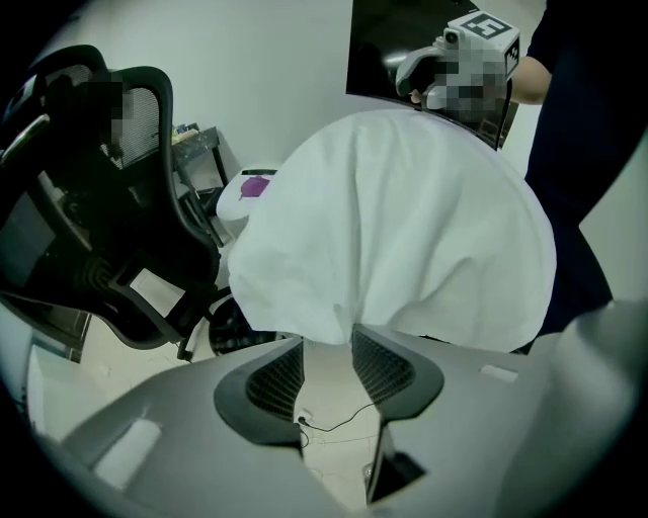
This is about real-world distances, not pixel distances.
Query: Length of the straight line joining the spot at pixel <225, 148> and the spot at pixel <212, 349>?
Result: About 137.3 cm apart.
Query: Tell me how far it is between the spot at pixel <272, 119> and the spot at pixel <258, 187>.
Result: About 54.9 cm.
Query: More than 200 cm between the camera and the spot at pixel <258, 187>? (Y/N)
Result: N
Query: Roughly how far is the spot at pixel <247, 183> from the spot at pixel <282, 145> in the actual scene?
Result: approx 45.0 cm
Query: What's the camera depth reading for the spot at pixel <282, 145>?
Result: Roughly 99.0 cm from the viewpoint.
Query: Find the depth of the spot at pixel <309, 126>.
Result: Close to 90.2 cm.
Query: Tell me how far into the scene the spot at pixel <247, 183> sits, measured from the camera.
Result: I'd estimate 83.6 cm.
